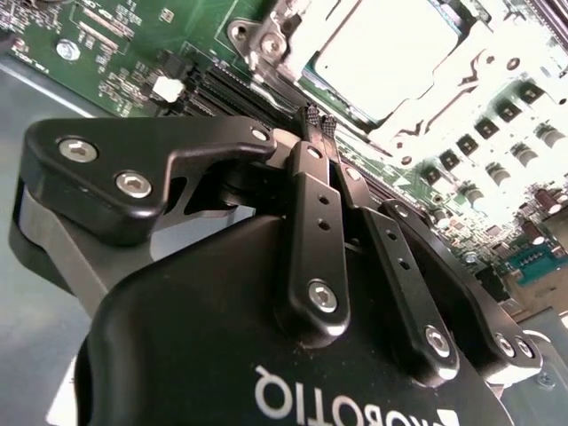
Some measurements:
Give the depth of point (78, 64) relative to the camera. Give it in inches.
Estimated at 5.6 in.
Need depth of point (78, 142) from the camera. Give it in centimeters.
Roughly 7.6 cm.
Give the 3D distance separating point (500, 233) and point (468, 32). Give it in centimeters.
I'd say 11.8 cm.
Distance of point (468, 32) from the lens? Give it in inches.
I'd say 5.0 in.
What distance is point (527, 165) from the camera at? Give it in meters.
About 0.160 m from the camera.
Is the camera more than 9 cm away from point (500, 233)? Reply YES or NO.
YES
